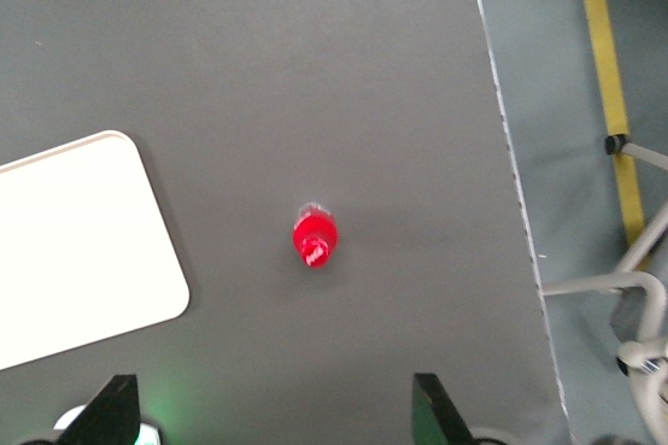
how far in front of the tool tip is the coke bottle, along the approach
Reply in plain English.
The forward offset of the coke bottle from the gripper's fingertips along the approach axis is 320 millimetres.

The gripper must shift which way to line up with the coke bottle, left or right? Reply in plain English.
The coke bottle is positioned to the gripper's right.

